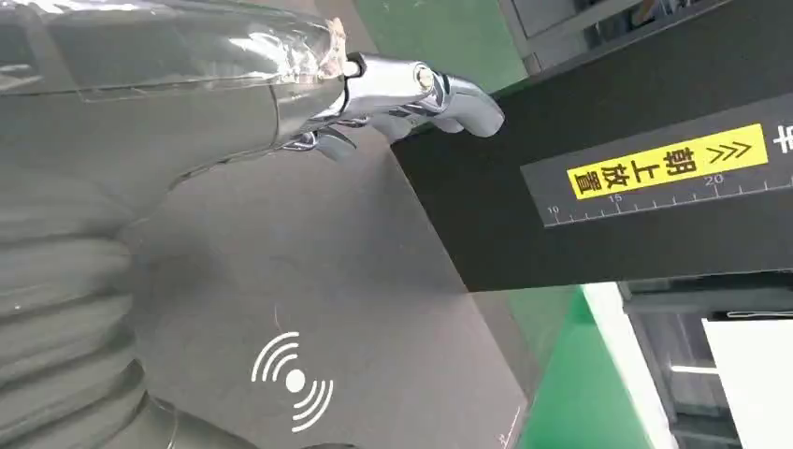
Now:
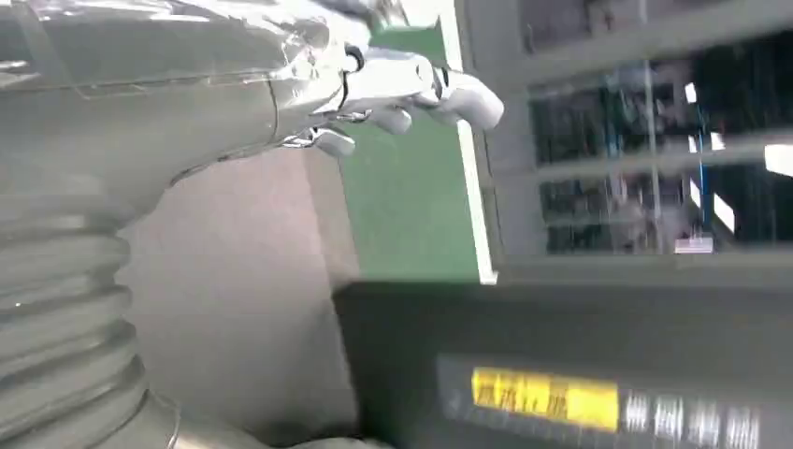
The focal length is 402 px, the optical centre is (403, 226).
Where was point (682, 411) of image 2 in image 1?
out of view
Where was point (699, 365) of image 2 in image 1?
out of view
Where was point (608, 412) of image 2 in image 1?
[750, 146]
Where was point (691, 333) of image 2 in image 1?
out of view
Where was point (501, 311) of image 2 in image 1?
[586, 77]
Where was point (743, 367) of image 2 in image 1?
out of view
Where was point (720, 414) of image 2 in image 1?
out of view
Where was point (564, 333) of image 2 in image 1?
[673, 68]
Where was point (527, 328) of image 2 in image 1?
[623, 84]
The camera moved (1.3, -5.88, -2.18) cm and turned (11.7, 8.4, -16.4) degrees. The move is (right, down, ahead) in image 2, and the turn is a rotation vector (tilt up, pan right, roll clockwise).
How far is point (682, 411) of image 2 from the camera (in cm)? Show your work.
Match in image 1: out of view, so can't triangulate
Estimated depth: about 19.8 cm
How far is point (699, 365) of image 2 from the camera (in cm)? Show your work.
Match in image 1: out of view, so can't triangulate
Estimated depth: about 19.0 cm
